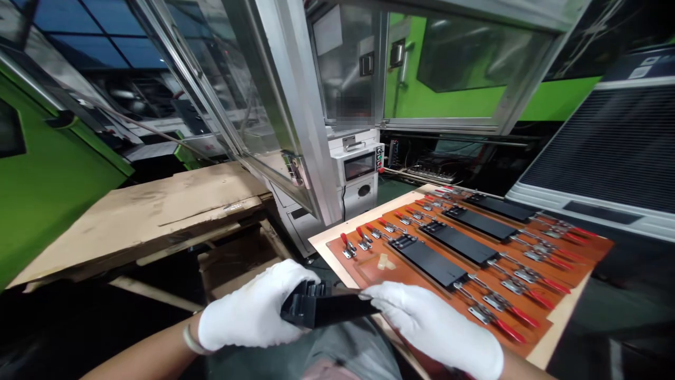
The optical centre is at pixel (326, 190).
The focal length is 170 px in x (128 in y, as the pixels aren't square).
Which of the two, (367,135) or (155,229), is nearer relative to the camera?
(155,229)

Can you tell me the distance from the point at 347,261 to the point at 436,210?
491 mm

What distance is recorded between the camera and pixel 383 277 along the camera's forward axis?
49.3 cm

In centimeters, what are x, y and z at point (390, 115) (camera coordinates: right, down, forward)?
(66.1, -102.8, 171.6)

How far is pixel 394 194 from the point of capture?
1.920 meters

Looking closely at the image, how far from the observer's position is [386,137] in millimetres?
1903

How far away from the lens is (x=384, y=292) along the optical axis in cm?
21.9

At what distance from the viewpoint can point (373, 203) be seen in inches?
47.81

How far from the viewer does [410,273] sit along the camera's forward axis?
0.492 metres

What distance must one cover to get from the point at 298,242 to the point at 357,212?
0.458 metres

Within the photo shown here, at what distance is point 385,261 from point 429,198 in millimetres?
476

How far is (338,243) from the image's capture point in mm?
616

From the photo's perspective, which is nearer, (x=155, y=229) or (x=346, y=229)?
(x=155, y=229)

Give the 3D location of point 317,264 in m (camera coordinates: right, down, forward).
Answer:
(-0.059, 0.679, 1.155)

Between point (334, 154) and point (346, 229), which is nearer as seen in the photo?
point (346, 229)

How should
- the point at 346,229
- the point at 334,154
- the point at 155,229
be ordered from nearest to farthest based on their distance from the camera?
1. the point at 155,229
2. the point at 346,229
3. the point at 334,154

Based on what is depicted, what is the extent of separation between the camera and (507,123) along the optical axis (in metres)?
0.484

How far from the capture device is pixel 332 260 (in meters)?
0.569

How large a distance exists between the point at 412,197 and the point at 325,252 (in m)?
0.552

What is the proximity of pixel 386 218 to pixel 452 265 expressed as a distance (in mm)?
291

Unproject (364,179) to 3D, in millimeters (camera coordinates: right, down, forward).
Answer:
(238, -91, 1041)

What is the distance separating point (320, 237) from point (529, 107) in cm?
157.1

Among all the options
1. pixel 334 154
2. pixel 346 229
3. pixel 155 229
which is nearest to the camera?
pixel 155 229
